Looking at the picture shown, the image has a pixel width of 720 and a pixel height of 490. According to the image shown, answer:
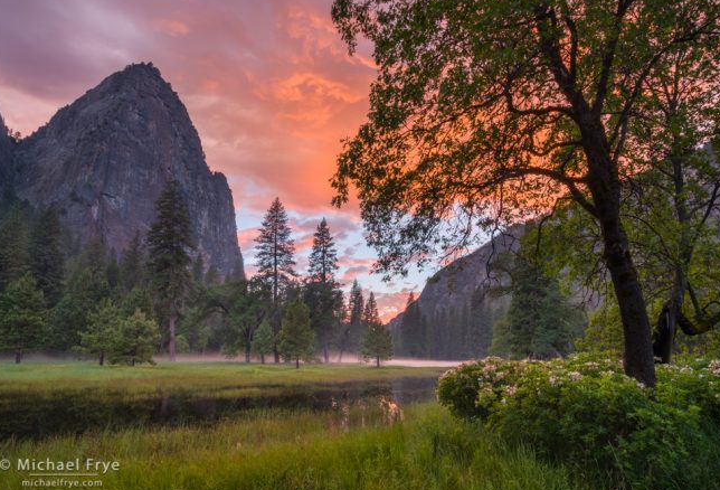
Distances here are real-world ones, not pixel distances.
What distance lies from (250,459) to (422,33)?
855cm

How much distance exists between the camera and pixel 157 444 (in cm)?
1039

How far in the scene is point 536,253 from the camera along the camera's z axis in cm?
1051

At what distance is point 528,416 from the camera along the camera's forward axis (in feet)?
21.1

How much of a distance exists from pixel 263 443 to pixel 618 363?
9.26 m

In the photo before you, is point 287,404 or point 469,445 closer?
point 469,445

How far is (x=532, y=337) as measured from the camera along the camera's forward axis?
114 feet

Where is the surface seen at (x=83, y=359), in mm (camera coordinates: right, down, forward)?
(-35706, 14792, 49031)

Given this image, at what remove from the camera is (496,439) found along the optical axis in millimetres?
6892

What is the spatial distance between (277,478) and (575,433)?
447 cm

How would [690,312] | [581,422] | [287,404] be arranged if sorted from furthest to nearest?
[287,404], [690,312], [581,422]

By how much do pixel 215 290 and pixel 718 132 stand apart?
2217 inches

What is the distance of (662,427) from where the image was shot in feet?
15.3

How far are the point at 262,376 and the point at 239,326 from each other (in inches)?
847

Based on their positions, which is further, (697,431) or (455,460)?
(455,460)

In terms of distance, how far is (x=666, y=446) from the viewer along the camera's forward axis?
4616 mm

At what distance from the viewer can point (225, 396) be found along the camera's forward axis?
72.2ft

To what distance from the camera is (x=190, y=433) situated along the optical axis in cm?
1174

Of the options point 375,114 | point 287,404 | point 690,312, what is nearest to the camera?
point 375,114

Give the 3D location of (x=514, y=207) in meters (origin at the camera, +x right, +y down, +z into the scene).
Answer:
(4.32, -1.04, 10.66)

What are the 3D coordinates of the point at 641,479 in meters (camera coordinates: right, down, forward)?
(3.49, 2.91, 4.71)

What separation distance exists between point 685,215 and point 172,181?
50634 mm
